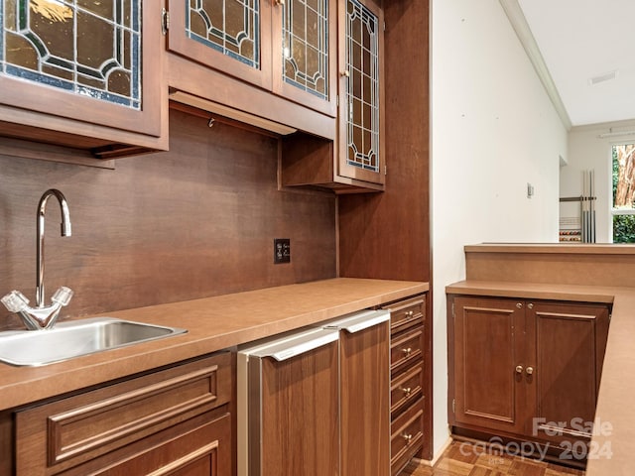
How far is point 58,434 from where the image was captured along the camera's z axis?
81cm

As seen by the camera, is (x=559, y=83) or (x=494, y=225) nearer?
(x=494, y=225)

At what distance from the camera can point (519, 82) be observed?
13.9 ft

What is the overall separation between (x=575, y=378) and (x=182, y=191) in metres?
2.00

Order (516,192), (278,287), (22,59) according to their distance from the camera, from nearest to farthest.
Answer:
(22,59), (278,287), (516,192)

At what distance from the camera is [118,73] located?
113cm

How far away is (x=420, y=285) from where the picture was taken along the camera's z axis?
87.0 inches

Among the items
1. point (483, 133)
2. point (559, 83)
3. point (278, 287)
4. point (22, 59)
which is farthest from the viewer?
point (559, 83)

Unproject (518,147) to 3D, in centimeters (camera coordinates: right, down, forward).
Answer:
(193, -87, 435)

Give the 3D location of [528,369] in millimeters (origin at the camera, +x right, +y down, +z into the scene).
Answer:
(1062, 662, 2287)

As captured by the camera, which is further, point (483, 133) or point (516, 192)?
point (516, 192)

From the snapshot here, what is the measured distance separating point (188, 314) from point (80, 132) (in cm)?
61

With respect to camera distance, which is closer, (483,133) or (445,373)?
(445,373)

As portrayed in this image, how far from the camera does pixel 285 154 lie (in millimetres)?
2146

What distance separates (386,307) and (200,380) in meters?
1.00

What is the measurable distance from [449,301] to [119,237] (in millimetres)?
1739

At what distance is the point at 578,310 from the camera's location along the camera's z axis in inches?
85.1

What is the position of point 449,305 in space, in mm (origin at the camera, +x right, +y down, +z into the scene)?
(725, 372, 2484)

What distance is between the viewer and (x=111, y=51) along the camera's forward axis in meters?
1.12

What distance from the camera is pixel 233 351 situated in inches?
46.4

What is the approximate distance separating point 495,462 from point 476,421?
0.21 metres

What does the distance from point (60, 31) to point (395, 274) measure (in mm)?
1804

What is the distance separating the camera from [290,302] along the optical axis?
5.41 ft
